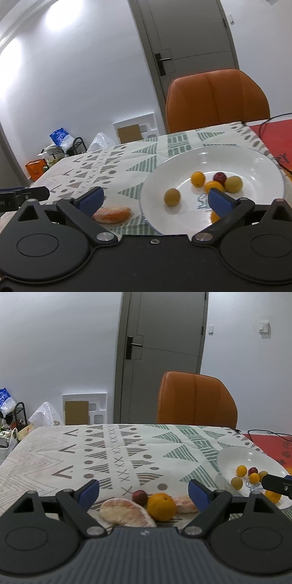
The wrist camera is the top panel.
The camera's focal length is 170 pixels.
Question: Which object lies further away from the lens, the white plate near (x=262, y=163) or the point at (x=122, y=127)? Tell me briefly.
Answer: The farther one is the point at (x=122, y=127).

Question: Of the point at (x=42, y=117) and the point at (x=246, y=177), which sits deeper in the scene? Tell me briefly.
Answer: That's the point at (x=42, y=117).

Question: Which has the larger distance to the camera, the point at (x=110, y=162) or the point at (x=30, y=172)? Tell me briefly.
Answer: I'd go with the point at (x=30, y=172).

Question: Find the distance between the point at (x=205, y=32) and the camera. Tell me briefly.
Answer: It's roughly 1.3 metres from the lens.

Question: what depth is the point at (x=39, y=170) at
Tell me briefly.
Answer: I'd estimate 2.1 metres.

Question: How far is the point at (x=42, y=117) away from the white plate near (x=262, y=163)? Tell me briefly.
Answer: They're about 2.4 metres apart.

